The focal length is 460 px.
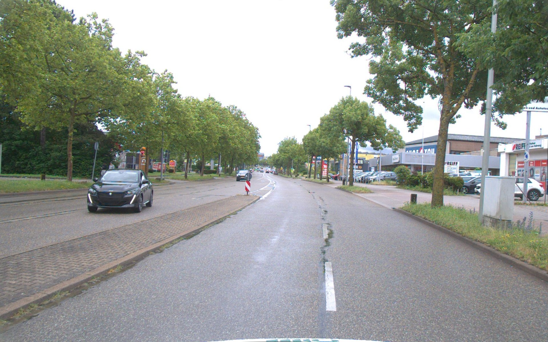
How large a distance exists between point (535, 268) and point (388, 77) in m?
12.6

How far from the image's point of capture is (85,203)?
18965mm

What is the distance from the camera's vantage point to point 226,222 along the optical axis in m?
13.6

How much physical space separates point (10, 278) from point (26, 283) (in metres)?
0.33

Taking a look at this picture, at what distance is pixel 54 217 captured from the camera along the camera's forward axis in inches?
527

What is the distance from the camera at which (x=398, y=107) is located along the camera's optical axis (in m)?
21.2

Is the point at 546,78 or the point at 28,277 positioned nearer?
the point at 28,277

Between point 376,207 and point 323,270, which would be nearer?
point 323,270

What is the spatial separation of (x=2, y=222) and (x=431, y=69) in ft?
48.2

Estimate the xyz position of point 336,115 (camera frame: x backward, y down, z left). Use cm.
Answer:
(-4190, -459, -531)

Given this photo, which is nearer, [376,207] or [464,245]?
[464,245]

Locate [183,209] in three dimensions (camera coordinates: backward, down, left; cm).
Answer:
(-1590, 137, 327)

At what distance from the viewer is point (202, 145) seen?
60.9 metres

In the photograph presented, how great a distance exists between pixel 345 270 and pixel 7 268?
4.87 metres

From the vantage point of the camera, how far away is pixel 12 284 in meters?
5.60

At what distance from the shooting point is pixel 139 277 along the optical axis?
645cm

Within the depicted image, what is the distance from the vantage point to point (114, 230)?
406 inches

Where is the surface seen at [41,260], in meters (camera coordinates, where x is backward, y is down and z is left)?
(-6.95, 1.33, 3.57)

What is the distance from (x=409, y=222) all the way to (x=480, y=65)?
622 centimetres

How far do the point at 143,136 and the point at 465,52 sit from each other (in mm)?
39232

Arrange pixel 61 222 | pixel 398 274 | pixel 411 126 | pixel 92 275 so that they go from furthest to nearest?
pixel 411 126, pixel 61 222, pixel 398 274, pixel 92 275

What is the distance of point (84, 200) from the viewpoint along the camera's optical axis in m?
20.7

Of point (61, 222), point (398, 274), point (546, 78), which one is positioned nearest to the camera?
point (398, 274)
